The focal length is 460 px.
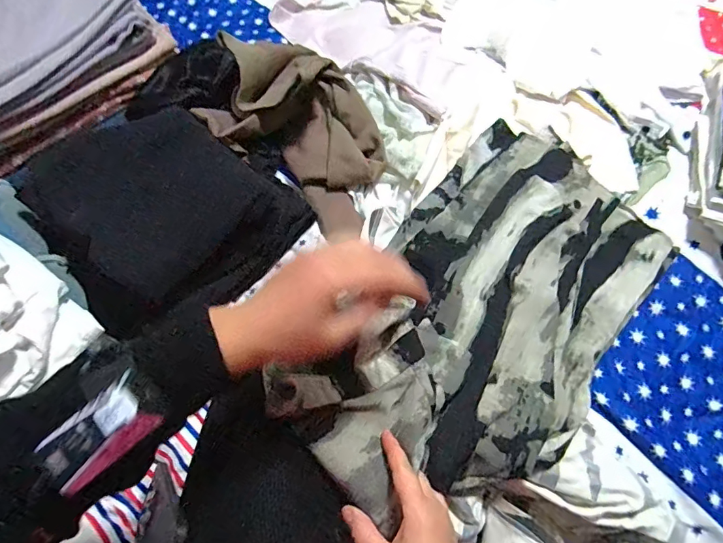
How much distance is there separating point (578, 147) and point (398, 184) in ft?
0.85

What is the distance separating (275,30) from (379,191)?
1.538 feet

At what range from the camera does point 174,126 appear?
64.2cm

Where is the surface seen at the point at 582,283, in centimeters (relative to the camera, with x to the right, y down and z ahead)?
(27.2, 1.4, 56.9)

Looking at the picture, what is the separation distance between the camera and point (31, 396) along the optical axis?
0.31 m

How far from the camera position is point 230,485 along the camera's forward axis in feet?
1.31

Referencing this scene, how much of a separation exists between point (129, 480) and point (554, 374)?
0.39 meters

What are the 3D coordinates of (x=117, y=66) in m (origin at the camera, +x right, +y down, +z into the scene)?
(-0.371, -0.312, 0.703)

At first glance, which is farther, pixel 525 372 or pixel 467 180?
pixel 467 180

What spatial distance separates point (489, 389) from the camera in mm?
439

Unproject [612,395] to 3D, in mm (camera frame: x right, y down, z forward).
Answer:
(286, 141, 527)

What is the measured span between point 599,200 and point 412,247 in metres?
0.29

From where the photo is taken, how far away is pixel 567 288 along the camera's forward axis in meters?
0.55

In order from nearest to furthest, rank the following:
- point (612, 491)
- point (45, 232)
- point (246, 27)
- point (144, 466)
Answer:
1. point (144, 466)
2. point (612, 491)
3. point (45, 232)
4. point (246, 27)

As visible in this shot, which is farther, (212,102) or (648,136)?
(212,102)

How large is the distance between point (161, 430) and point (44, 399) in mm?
82

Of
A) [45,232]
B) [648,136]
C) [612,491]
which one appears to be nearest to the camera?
[612,491]

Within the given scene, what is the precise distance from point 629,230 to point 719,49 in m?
0.45

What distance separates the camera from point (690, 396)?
1.806 ft

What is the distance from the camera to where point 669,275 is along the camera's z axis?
0.59 metres

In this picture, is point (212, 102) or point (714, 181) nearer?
point (714, 181)

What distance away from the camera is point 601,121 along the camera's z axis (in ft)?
2.26

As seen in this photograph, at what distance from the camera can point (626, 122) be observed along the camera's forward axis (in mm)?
682
